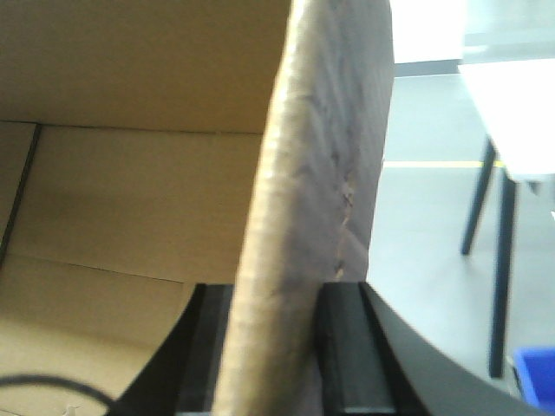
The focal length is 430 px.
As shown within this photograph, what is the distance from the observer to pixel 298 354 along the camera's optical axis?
0.088 metres

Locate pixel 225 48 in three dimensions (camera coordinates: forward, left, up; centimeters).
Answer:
(23.2, 2.8, 7.8)

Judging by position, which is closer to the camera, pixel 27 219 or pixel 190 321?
pixel 190 321

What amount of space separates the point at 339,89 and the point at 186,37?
147 millimetres

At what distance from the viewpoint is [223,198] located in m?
0.342

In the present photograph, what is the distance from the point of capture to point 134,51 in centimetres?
25.7

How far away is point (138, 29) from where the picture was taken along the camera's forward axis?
230 mm

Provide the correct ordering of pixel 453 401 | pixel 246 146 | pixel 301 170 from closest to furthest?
pixel 453 401 → pixel 301 170 → pixel 246 146

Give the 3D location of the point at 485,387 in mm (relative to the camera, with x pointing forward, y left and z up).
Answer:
(69, -33, -31)

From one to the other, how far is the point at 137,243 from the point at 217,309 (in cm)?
29.2

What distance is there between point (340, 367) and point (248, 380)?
17mm

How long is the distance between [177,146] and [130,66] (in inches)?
4.38

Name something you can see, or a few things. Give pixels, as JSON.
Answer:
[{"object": "pale worktop", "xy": [512, 104]}]

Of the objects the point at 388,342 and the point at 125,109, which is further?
the point at 125,109

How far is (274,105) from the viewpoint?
85 millimetres

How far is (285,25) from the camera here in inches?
7.88

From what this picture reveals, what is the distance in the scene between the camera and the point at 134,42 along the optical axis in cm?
24.6

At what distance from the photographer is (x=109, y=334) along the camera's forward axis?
0.346 meters
